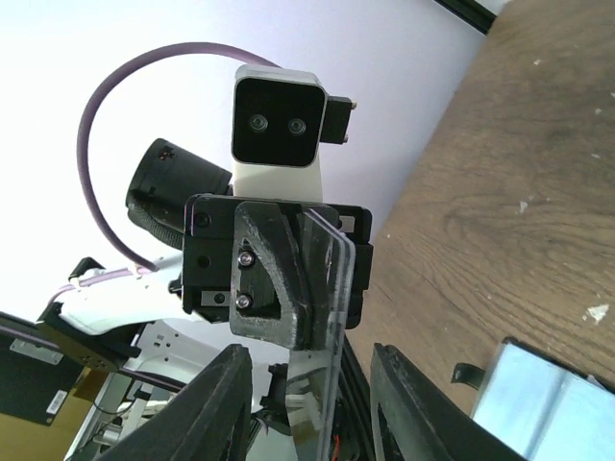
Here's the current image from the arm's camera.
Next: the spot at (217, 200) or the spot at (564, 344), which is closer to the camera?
The spot at (217, 200).
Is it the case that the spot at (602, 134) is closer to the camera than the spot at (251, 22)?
Yes.
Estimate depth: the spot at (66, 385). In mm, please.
902 millimetres.
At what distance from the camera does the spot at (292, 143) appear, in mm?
182 millimetres.
